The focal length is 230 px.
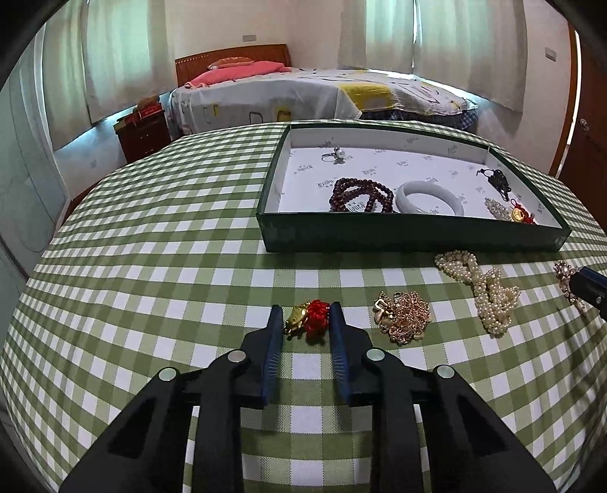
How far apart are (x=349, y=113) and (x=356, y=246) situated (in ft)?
1.610

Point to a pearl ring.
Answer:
(335,154)

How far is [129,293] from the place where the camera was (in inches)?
5.59

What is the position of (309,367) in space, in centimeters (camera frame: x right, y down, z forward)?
(0.2, 5.9, 11.0)

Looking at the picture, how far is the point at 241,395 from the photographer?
61mm

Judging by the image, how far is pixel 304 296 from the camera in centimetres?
14.1

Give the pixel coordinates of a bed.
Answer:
(315, 94)

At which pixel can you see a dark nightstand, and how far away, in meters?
(143, 134), 1.402 meters

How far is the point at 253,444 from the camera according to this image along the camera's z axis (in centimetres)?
8.1

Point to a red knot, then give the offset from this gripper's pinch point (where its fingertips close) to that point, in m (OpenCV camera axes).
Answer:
[308, 321], offset (0.001, 0.001, -0.010)

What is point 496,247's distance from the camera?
0.497 feet

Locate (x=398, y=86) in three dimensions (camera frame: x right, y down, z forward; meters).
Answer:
(0.406, -0.734, 0.769)

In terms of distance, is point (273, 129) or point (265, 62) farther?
point (265, 62)

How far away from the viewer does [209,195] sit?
0.228 m

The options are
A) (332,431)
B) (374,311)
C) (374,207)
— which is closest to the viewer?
(332,431)

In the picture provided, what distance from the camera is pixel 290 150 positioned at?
29.2 cm

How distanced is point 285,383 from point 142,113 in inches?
86.59

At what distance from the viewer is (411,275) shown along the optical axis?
0.147 meters

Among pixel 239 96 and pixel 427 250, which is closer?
pixel 427 250

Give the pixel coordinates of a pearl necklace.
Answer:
[489,292]

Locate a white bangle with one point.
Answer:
(428, 197)

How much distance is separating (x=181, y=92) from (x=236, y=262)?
2.046 metres

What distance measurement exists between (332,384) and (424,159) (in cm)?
30.8
